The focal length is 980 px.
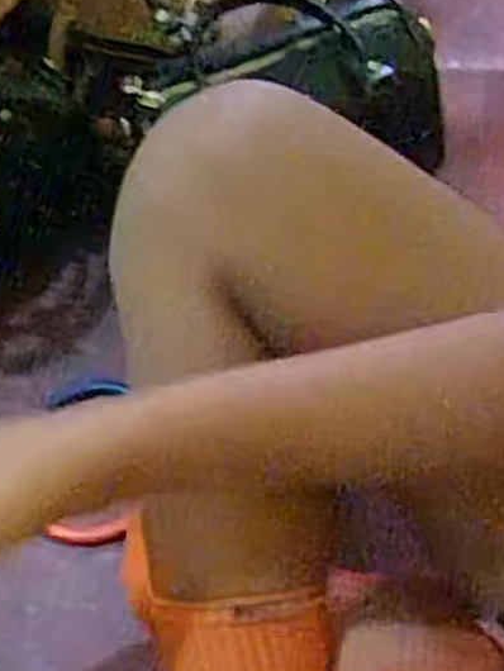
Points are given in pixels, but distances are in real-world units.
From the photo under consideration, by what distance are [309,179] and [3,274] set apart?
0.301m

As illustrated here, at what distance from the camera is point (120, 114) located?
68.1cm

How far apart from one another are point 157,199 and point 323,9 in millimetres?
254

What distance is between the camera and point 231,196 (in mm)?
525

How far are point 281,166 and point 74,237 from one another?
0.261 meters

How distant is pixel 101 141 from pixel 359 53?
19.3 centimetres

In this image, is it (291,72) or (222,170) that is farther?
(291,72)

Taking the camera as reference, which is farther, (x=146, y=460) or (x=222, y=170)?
(x=222, y=170)

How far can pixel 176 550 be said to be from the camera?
0.485 m

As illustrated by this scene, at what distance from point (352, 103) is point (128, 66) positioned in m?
0.163

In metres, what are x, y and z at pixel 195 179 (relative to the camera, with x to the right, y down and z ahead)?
(-0.030, -0.083, 0.516)

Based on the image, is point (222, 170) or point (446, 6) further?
point (446, 6)

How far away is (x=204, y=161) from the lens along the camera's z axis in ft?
1.675

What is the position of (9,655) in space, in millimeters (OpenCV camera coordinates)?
(-153, 201, 654)

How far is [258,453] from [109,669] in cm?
25.7

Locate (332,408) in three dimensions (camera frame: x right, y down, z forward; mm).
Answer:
(37, 33, 452)

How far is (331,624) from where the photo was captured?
543mm

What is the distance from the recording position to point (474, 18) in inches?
36.67

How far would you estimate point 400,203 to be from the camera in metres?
0.536

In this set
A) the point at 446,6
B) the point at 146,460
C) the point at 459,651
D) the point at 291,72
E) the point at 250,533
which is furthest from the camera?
the point at 446,6

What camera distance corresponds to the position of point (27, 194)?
70.6 cm

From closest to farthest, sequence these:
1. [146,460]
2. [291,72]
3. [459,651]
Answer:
[146,460]
[459,651]
[291,72]

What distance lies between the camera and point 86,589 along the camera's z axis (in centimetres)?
66.3
